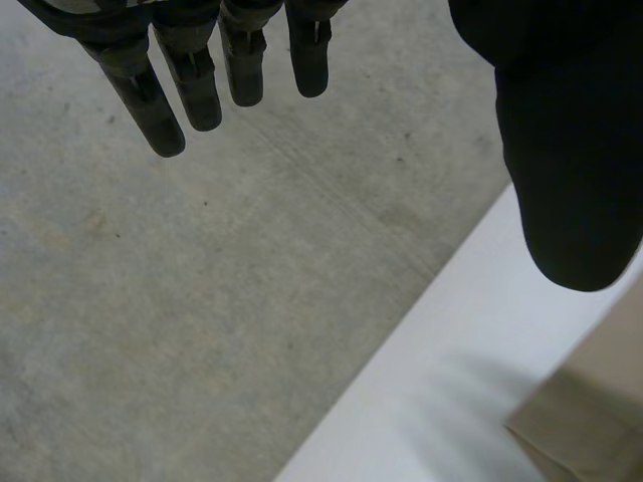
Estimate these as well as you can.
[request] In this photo, does the point at (368, 407) lie less than 20 cm from the point the shot was taken from? True or false?
[reply] false
[request] For my depth test, please say which of the point at (7, 152) and the point at (545, 330) is the farther object.
[reply] the point at (7, 152)
[request] What's the range from the camera to the point at (145, 210)?
[reply] 53.5 cm
[request] Depth reading at the point at (167, 342)?
[reply] 52.6 cm
[request] For this image, determine the depth of the point at (85, 245).
[reply] 52.2 cm
[request] What distance separates the point at (237, 410) from the camera?
[reply] 53.2 cm
